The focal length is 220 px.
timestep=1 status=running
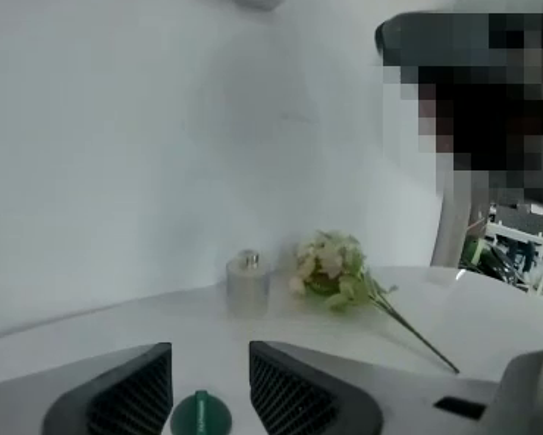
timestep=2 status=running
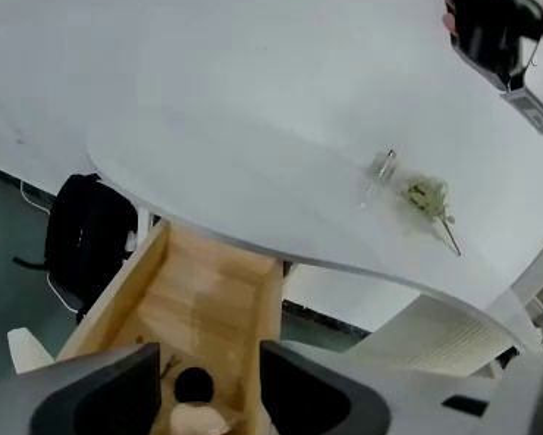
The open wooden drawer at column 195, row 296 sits 0.365 m from the camera.
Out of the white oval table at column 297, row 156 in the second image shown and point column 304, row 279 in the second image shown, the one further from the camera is point column 304, row 279 in the second image shown.
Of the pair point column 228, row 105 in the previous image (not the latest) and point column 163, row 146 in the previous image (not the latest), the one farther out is point column 228, row 105 in the previous image (not the latest).
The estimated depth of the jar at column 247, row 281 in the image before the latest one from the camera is 0.323 m.
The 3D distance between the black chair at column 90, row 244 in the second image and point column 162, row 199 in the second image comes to 0.651 m.
